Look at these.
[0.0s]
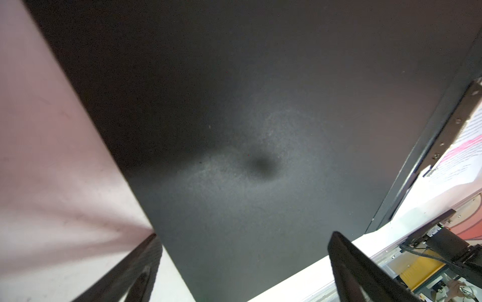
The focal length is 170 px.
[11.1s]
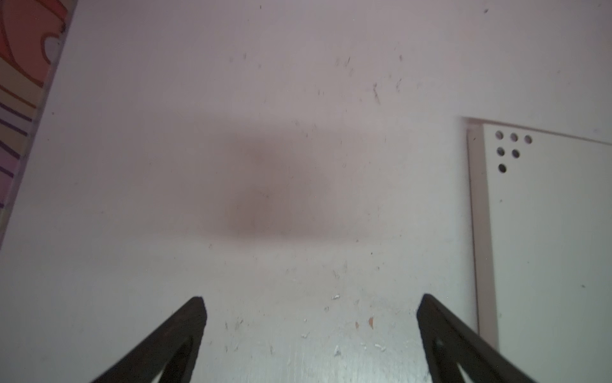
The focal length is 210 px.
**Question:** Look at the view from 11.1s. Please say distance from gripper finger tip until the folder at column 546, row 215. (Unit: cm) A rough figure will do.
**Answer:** About 26 cm.

